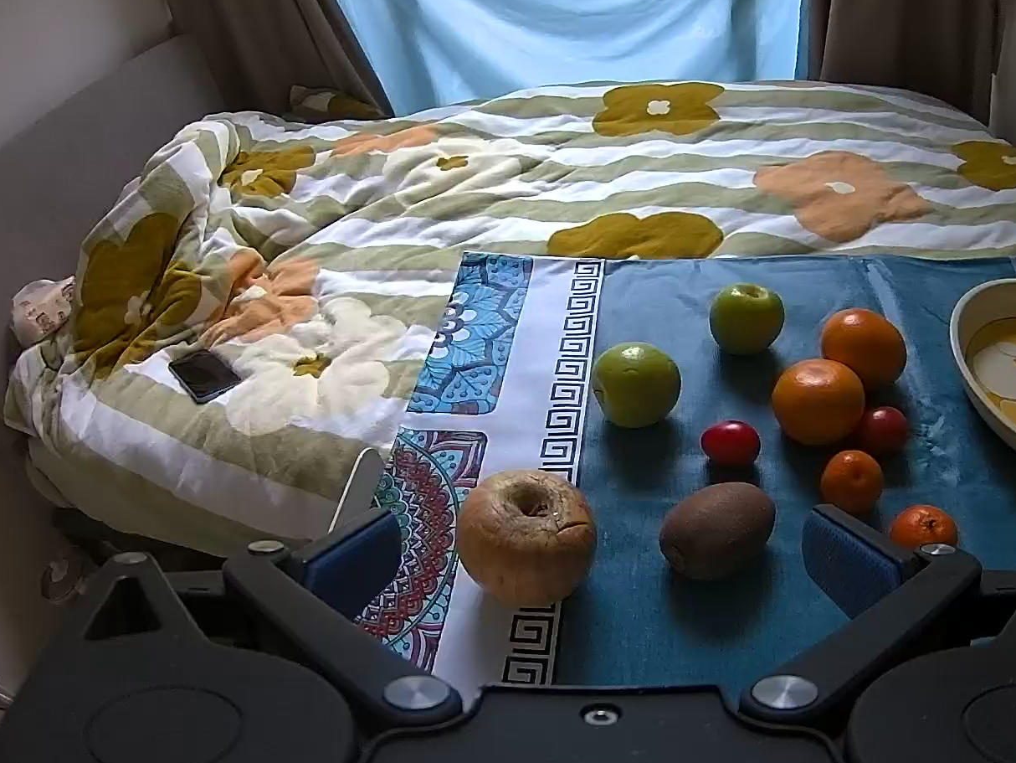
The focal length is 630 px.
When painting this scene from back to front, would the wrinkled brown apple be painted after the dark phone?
yes

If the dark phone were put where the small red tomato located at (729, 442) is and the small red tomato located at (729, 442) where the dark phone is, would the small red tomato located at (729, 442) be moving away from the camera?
yes

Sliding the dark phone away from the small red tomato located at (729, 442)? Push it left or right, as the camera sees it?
left

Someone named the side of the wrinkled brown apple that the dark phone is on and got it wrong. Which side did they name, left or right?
right

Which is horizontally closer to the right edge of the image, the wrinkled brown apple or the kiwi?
the kiwi

